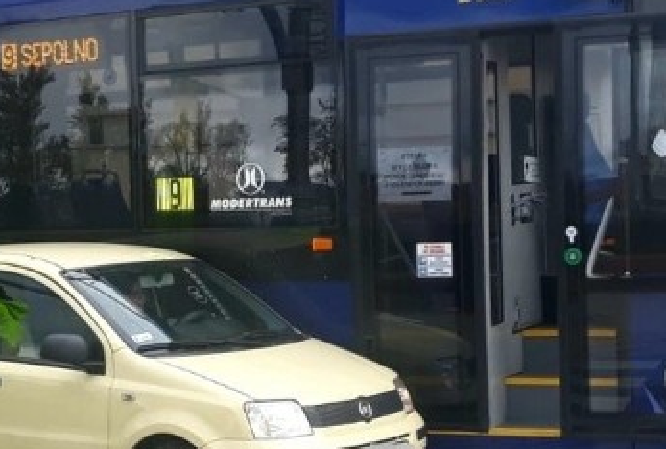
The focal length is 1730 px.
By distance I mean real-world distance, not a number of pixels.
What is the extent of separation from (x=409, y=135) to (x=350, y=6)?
827 mm

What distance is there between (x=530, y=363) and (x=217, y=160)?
2.21 metres

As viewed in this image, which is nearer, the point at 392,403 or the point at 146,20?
the point at 392,403

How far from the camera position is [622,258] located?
9284 mm

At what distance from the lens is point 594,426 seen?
9.34 m

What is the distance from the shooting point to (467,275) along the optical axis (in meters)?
9.69

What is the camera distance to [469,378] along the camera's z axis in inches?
381

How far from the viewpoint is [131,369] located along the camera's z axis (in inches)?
337

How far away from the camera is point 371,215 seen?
32.6 ft

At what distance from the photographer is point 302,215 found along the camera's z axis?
400 inches

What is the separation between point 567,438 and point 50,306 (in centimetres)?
284

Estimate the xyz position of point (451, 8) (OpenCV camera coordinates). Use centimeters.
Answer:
(66, -121, 972)

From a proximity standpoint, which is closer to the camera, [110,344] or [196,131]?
[110,344]

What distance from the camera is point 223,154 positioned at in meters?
10.4

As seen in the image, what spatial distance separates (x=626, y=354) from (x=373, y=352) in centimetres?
146

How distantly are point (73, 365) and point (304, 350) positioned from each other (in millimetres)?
1224

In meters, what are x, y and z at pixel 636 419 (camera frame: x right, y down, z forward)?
(1.57, 1.01, 9.27)

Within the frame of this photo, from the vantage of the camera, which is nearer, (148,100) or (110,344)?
(110,344)

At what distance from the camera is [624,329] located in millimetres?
9287

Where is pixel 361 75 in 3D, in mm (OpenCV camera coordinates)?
(164, -852, 9931)

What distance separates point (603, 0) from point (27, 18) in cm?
393
